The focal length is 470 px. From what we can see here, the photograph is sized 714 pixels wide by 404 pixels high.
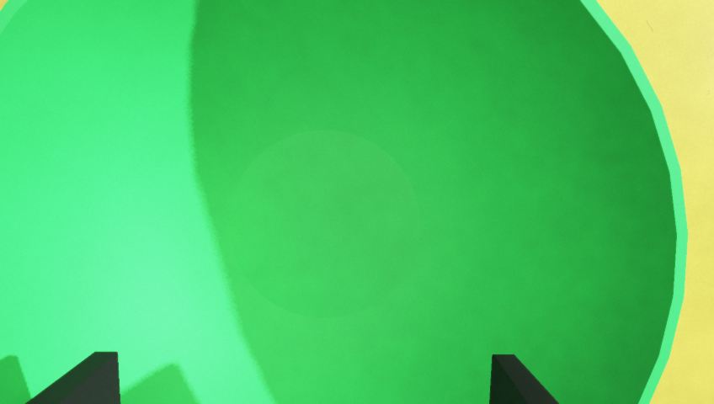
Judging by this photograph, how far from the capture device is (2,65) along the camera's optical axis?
11.9cm

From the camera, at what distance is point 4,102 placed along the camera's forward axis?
0.414 feet

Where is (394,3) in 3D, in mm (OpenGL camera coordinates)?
(12, 65, -154)

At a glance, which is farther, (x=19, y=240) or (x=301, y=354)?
(x=301, y=354)

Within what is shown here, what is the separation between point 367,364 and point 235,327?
58mm

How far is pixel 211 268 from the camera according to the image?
0.643 ft

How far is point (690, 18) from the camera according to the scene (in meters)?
0.195

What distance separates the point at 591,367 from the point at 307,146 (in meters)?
0.129

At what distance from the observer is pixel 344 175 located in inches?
7.68

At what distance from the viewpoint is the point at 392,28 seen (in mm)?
163

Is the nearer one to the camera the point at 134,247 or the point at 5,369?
the point at 5,369

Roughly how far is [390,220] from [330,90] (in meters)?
0.059

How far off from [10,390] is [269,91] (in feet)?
0.418

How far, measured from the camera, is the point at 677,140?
201 millimetres

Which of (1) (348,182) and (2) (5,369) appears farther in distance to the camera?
(1) (348,182)

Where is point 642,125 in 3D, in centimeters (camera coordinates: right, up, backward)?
(7.6, 2.0, -12.4)

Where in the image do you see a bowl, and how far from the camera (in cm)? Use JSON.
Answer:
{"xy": [334, 200], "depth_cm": 19.6}

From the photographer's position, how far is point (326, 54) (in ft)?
0.574
